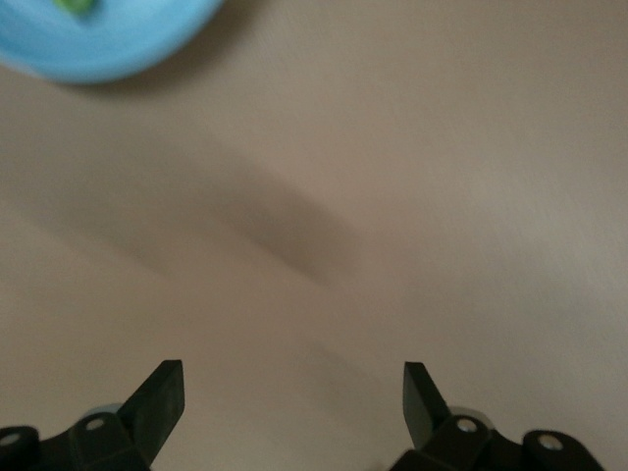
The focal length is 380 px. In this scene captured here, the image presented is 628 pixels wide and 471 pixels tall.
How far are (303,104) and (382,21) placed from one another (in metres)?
0.057

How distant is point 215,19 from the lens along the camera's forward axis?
0.642 ft

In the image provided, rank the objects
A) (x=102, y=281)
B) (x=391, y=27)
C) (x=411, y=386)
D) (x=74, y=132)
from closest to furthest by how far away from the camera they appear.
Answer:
(x=411, y=386)
(x=391, y=27)
(x=74, y=132)
(x=102, y=281)

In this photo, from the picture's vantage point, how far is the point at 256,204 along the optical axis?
0.726 ft

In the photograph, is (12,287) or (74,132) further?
(12,287)

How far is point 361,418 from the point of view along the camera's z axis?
0.838ft

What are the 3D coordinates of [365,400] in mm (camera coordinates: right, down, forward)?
(32, 107, 251)

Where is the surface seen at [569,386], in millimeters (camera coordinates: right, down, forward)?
(159, 92, 237)

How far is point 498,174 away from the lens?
0.206 meters

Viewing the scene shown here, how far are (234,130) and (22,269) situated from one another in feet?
0.554

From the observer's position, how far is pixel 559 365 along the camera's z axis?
23.4cm

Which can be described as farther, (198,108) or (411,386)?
(198,108)

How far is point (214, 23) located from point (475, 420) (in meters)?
0.211

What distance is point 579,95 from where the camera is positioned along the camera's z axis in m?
0.192

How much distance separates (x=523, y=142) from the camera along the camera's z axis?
20.1 cm

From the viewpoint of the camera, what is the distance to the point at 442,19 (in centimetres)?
18.8

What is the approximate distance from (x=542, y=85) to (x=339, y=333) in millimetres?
177

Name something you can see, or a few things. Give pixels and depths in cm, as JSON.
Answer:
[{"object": "blue plate", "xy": [99, 44], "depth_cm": 19.1}]
